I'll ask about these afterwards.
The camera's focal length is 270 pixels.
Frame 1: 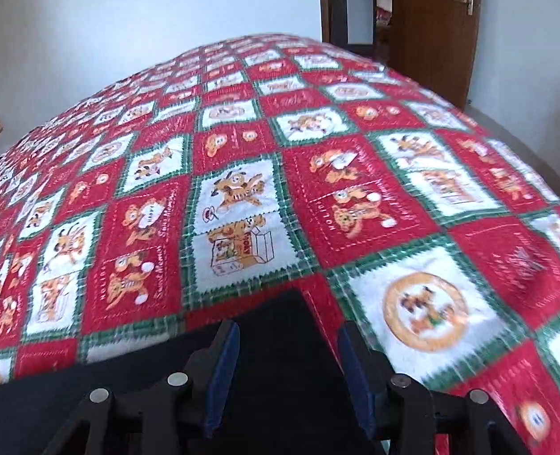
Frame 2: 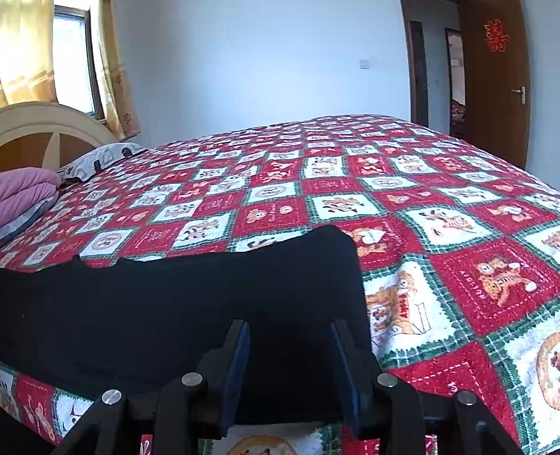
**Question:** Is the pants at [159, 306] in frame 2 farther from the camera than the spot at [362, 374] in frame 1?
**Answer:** Yes.

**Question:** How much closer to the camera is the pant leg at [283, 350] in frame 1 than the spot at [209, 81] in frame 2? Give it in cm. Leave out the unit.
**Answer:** 200.1

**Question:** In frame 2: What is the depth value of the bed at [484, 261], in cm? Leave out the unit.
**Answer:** 17.5

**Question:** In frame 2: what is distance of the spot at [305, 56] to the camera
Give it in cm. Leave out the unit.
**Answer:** 204.7

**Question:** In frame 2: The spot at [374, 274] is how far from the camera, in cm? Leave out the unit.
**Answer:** 20.9

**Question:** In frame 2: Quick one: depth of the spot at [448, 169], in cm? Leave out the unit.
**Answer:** 47.3

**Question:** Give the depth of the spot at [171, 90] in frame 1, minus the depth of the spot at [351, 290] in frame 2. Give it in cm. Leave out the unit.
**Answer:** 35.3

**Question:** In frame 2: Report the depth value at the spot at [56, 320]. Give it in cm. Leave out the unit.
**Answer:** 21.1

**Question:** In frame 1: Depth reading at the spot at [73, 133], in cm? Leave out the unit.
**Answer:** 52.1

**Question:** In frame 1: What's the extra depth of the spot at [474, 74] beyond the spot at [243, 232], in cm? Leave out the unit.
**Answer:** 117.4

